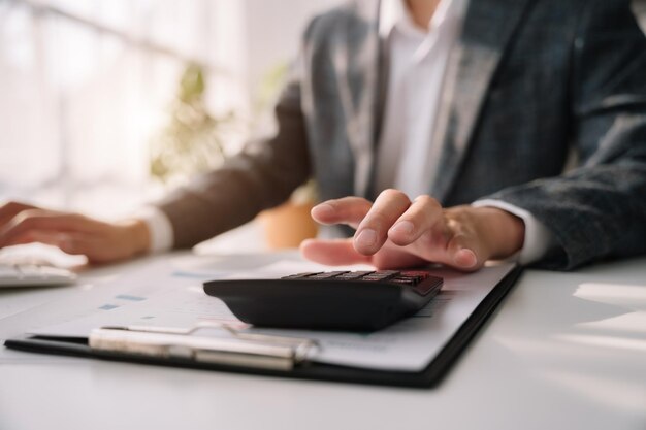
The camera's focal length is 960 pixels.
Operator: Distance of the clipboard clip @ (x=205, y=344) from the lens? I need it in cm. Format: JSON
Robot: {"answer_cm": 48.5}
Operator: Next: overall length of the clipboard clip @ (x=205, y=344). I need it in cm. Format: JSON
Robot: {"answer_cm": 11.7}
Operator: Let me know the depth of the black calculator. I need it in cm. Format: JSON
Robot: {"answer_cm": 49.3}
